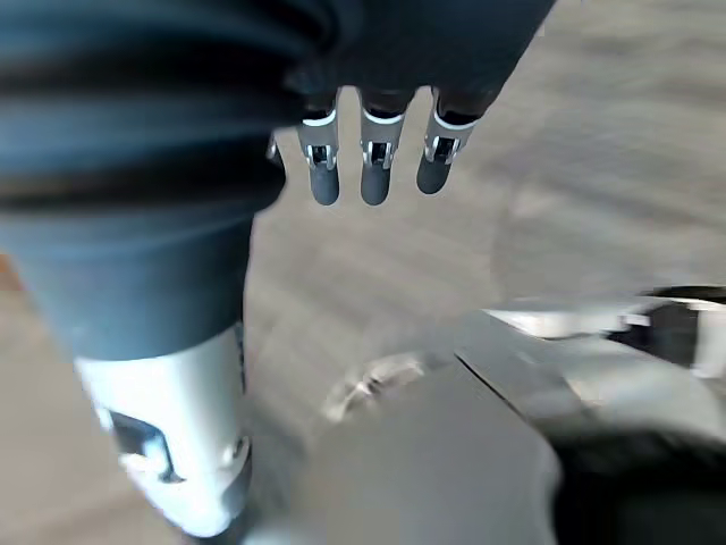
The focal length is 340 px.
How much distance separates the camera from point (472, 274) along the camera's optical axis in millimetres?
561

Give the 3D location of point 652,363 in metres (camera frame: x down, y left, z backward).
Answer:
(0.042, -0.162, -0.184)

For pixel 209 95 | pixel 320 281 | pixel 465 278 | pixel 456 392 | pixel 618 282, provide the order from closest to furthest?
pixel 209 95, pixel 456 392, pixel 618 282, pixel 465 278, pixel 320 281

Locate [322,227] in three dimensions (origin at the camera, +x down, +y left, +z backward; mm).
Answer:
(-124, 66, -726)

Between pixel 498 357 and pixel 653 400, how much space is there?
3.06 inches

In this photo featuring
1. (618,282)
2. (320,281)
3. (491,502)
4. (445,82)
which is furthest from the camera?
(320,281)

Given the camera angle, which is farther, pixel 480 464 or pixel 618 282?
pixel 618 282

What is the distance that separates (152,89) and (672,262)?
59.5cm

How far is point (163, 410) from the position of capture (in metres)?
0.077

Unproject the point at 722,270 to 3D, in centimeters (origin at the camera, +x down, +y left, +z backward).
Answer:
(-1.9, -45.8, -41.7)

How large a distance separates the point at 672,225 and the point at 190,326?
595mm

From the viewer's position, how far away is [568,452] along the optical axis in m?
0.174

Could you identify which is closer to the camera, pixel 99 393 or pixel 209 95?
pixel 209 95

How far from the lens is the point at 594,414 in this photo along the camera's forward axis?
0.177 meters

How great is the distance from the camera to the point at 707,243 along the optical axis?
0.427 metres

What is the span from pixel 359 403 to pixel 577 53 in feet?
2.111

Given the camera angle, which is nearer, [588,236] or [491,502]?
[491,502]

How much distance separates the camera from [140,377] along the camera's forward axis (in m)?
0.071

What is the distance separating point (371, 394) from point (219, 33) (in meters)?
0.203

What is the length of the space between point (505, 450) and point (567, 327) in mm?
106

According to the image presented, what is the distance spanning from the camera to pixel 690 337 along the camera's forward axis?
197mm

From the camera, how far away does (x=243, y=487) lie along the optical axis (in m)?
0.104

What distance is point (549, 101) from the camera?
536mm
